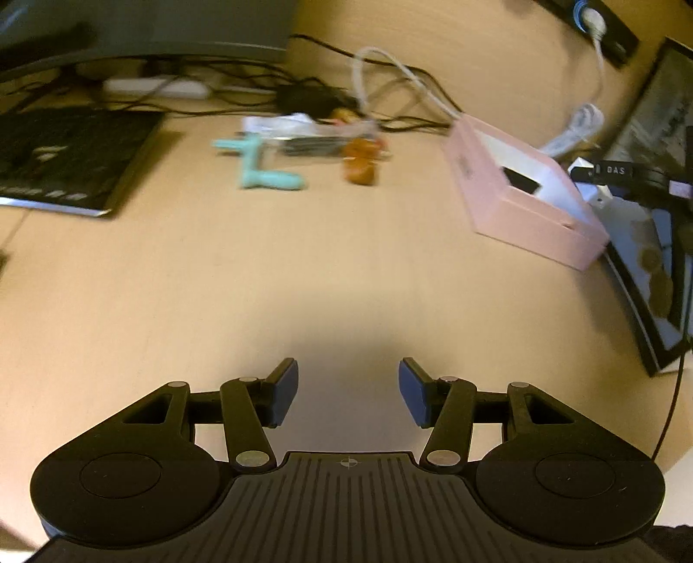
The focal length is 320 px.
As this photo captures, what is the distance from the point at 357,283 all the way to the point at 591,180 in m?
0.257

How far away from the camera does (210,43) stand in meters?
0.252

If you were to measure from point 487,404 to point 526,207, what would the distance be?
288 mm

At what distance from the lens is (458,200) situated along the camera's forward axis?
369 mm

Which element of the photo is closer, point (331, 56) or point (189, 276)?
point (189, 276)

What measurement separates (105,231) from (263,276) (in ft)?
0.474

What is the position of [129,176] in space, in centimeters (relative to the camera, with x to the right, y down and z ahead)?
(-19.0, -9.8, 22.6)

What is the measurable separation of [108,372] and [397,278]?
225mm

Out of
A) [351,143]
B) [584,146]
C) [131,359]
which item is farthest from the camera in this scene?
[584,146]

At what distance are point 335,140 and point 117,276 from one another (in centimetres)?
24.9

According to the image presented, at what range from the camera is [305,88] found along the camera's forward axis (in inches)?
15.11

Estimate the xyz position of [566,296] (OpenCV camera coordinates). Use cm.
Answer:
(26.5, 1.0, 32.5)

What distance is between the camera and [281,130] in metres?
0.330

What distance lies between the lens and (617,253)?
1.227ft

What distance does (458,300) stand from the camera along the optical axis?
10.54 inches

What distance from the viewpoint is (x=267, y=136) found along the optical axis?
306 mm

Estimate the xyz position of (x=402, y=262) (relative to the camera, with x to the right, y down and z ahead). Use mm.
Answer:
(48, -22, 276)

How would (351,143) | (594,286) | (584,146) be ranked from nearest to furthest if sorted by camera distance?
(351,143)
(594,286)
(584,146)

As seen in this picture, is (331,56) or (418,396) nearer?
(418,396)

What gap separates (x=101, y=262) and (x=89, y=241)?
1.17 inches

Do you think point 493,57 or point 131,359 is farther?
point 493,57

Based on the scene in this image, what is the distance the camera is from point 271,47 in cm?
26.5

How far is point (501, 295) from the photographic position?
0.947 ft
